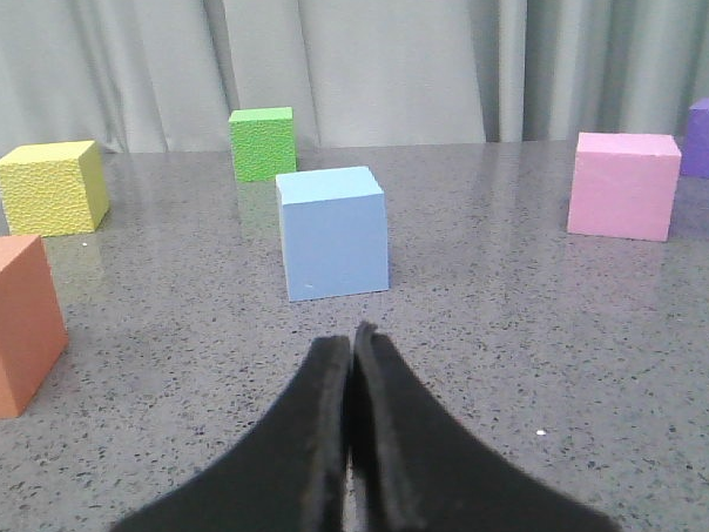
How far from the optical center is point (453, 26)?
0.618 m

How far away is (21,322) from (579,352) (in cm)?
25.6

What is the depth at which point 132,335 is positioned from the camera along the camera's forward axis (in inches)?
12.25

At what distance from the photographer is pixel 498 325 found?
0.994ft

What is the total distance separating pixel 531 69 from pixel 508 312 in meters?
0.451

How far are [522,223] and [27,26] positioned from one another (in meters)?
0.580

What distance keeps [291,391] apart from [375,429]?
1.6cm

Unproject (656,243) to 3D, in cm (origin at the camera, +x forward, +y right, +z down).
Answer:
(38.8, 20.1, -1.5)

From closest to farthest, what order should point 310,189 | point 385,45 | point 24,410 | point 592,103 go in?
point 24,410 → point 310,189 → point 385,45 → point 592,103

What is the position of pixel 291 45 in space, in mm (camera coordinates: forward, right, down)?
(626, -69, -244)

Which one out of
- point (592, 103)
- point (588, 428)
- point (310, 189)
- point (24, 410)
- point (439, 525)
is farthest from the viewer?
point (592, 103)

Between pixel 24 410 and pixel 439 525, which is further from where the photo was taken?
pixel 24 410

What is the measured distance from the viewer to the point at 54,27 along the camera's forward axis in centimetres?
63.1

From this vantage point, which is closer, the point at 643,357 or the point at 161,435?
the point at 161,435

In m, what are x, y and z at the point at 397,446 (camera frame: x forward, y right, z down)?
(0.075, 0.005, 0.023)

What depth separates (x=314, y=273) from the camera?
1.084 feet

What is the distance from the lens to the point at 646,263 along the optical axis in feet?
1.184

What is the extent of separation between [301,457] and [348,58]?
24.84 inches

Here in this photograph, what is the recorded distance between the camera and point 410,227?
1.433 feet

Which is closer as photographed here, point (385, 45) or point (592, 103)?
point (385, 45)

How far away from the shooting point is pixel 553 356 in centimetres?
27.6

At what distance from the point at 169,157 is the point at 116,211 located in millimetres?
182

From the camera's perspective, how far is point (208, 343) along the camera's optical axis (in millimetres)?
299
